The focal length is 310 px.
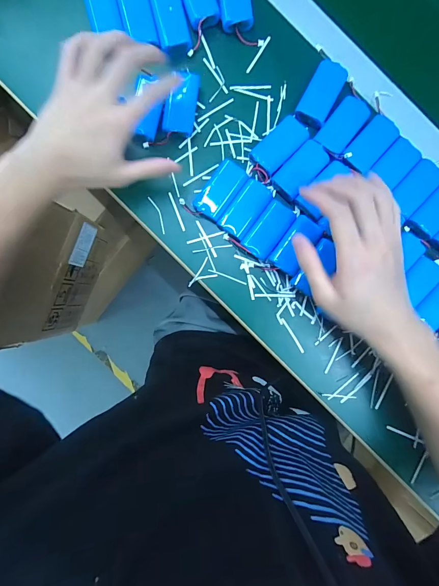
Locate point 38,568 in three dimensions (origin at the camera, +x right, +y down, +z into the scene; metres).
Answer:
(-0.098, 0.150, 0.166)

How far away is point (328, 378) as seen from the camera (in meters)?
0.380

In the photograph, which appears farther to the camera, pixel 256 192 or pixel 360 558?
pixel 256 192

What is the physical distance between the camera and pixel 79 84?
27.9 cm

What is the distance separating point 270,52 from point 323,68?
6.7cm

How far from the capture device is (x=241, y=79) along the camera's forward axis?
1.222 ft

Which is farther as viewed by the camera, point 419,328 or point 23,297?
point 23,297

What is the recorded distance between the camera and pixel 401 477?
0.381 meters

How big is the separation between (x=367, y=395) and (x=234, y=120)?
37.7cm

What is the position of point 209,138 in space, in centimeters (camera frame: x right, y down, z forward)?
(-1.3, -18.9, 37.3)

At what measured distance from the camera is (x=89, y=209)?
0.582 meters

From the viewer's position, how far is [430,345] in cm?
28.1

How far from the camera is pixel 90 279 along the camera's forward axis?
581 mm

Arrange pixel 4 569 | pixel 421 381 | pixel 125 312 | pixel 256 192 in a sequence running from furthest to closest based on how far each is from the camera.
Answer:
1. pixel 125 312
2. pixel 256 192
3. pixel 421 381
4. pixel 4 569

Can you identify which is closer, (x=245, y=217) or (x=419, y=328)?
(x=419, y=328)

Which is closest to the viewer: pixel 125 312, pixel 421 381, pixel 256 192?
pixel 421 381

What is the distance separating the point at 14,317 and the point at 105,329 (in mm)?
710

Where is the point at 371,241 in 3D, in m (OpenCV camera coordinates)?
(0.132, -0.044, 0.265)

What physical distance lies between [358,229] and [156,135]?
25.9cm

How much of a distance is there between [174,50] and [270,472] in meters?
0.467

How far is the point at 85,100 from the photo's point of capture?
285mm

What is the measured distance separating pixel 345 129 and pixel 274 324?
0.249 meters

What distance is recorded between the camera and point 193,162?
37.5cm
